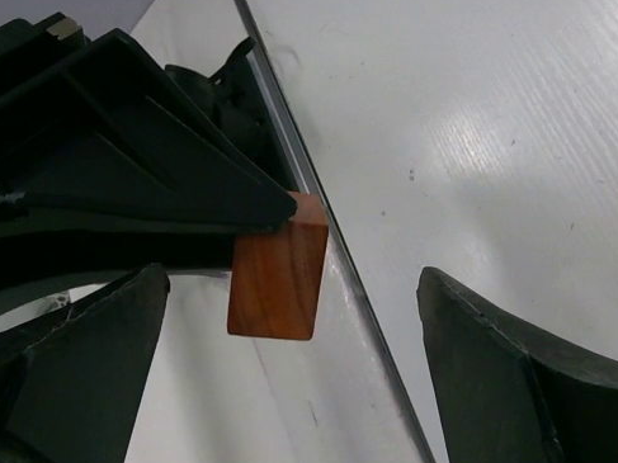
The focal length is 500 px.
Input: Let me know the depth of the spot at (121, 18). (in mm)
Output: 686 mm.
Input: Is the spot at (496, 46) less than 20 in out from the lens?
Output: Yes.
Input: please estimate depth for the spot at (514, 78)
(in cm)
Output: 35.4 cm.
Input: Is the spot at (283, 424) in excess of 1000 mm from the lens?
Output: No.
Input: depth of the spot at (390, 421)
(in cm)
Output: 40.0 cm.
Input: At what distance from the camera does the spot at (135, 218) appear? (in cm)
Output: 14.3 cm.
